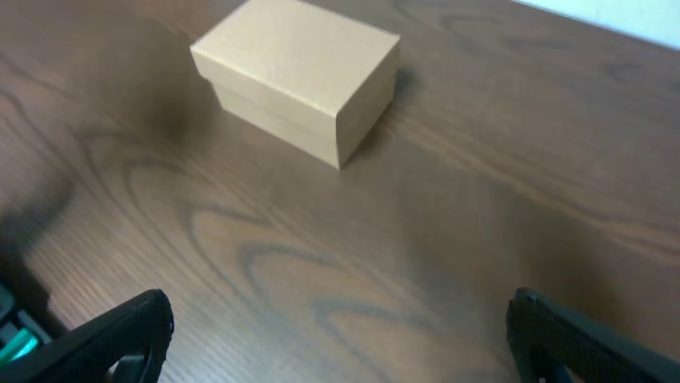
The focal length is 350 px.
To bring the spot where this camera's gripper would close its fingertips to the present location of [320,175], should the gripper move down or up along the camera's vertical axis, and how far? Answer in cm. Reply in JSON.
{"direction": "up", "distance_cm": 5.3}

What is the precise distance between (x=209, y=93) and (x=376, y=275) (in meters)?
0.342

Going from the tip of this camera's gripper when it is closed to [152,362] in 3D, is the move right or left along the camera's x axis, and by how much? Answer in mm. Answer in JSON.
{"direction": "left", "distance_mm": 46}

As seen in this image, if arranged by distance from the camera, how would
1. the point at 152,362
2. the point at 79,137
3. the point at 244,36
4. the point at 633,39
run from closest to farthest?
the point at 152,362, the point at 244,36, the point at 79,137, the point at 633,39

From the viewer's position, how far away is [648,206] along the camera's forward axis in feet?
1.229

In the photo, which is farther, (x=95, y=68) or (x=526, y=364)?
(x=95, y=68)

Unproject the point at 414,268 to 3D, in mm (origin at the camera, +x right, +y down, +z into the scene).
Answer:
(80, 81, 354)

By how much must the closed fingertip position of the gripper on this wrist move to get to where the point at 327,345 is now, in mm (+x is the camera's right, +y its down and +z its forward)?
(-8, 111, 228)

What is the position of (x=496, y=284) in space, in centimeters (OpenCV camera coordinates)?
(15.9, 9.4, 34.2)

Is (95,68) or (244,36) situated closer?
(244,36)

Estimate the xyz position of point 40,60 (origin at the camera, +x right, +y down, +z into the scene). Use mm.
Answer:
(-469, -205, 541)

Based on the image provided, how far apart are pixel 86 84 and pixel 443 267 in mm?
560

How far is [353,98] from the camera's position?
33.9 centimetres

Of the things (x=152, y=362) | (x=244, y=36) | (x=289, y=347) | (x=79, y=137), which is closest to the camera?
(x=152, y=362)

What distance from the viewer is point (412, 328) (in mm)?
327

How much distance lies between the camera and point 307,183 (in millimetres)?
409

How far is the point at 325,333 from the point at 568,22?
57.5 centimetres

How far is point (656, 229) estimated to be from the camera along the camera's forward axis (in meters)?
0.362

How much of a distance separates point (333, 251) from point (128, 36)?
0.501m

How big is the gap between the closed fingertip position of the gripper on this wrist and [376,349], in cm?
25.5

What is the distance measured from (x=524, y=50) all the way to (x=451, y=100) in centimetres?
15.3

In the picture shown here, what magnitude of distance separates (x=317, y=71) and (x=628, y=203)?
369 mm

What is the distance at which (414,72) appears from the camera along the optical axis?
0.490m

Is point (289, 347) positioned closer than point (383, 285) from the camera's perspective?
Yes

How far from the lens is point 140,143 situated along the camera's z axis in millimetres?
450

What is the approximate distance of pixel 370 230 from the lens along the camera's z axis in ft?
1.237

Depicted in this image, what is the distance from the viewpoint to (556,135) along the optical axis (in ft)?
1.397
